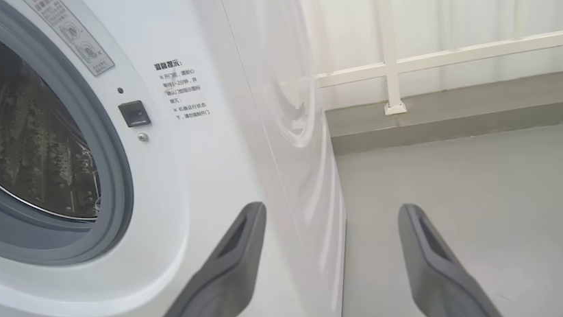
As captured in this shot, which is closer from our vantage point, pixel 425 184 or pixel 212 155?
pixel 212 155

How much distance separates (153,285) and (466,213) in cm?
65.7

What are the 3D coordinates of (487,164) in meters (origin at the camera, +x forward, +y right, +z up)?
(0.860, 0.558, -0.014)

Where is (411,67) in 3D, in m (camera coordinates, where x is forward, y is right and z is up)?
(1.096, 0.426, 0.301)

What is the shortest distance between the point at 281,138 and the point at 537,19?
1.061m

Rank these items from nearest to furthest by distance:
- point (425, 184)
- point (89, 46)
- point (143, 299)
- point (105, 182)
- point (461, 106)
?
point (89, 46), point (105, 182), point (143, 299), point (425, 184), point (461, 106)

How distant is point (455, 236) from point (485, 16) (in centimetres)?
74.5

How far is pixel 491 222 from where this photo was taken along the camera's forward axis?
0.679 metres

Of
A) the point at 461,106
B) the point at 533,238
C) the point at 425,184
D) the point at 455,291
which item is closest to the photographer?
the point at 455,291

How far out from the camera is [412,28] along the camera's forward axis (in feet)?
3.551

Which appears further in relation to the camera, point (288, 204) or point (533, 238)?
point (533, 238)

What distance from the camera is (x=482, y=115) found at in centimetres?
98.3

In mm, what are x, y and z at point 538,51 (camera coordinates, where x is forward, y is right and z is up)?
(1092, 888, 378)

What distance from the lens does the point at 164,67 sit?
0.889 feet

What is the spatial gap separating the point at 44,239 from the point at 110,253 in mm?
114

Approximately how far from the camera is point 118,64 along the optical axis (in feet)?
0.974

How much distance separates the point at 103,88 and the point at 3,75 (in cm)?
49.4

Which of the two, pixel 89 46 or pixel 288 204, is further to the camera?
pixel 288 204

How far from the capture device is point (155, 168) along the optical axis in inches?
13.40

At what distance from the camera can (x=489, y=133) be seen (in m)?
0.997

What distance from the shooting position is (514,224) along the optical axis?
653 mm

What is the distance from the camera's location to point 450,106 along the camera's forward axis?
1090mm

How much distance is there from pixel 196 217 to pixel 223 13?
185 millimetres
